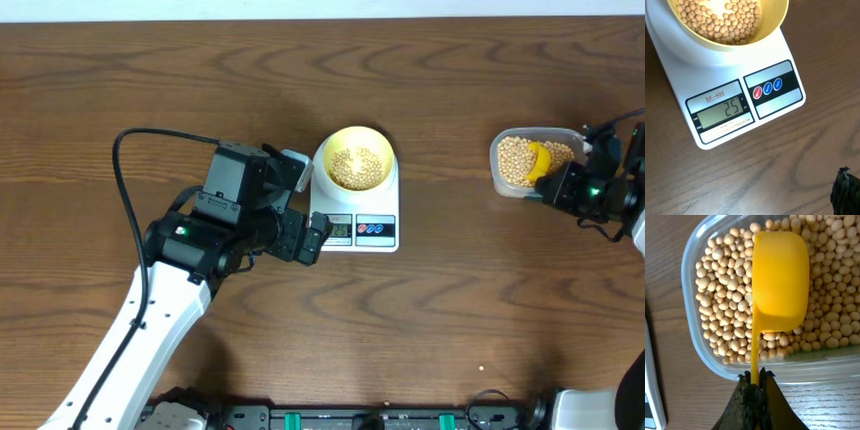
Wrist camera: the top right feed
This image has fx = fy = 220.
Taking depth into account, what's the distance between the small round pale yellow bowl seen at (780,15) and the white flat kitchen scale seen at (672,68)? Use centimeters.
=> around 12.4 cm
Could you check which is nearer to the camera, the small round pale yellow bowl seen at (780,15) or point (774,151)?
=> the small round pale yellow bowl seen at (780,15)
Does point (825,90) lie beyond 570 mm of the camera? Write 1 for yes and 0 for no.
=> 0
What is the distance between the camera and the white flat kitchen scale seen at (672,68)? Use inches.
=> around 9.1 in
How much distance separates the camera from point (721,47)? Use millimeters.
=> around 194 mm
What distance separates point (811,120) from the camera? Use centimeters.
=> around 30.5 cm
